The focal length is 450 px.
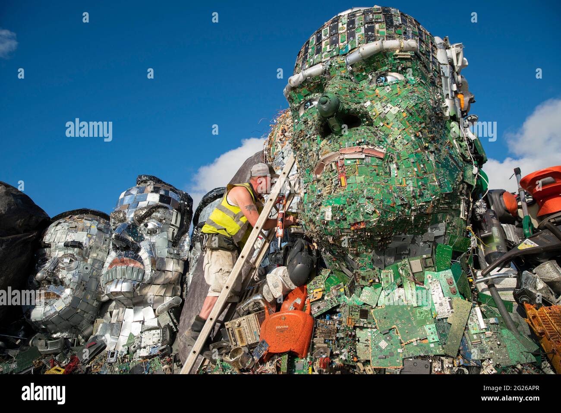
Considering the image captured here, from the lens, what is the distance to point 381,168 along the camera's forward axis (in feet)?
14.7

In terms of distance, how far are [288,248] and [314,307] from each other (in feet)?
3.54

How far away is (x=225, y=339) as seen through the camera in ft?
18.0

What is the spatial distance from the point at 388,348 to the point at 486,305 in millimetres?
1057

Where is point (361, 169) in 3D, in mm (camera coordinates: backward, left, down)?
(-4453, -799, -360)

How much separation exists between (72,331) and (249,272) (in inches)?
144

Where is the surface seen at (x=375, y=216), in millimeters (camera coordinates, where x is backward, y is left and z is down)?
(-4266, -891, 97)

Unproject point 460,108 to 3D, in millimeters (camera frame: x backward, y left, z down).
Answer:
(-5469, -2173, -1176)

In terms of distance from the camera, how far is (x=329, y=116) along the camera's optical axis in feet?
15.5

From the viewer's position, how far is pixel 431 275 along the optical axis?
441cm

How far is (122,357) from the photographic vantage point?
262 inches

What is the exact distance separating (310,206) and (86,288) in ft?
15.8

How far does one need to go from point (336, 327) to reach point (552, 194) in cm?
303

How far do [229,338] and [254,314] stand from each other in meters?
0.41

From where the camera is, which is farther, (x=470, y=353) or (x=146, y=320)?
(x=146, y=320)

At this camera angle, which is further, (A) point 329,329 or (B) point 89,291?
(B) point 89,291

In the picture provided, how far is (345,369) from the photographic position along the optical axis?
174 inches

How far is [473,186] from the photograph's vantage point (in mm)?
4949

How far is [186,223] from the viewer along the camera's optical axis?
8211 millimetres

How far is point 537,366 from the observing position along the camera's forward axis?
3.90 meters

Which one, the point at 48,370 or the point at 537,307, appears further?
the point at 48,370
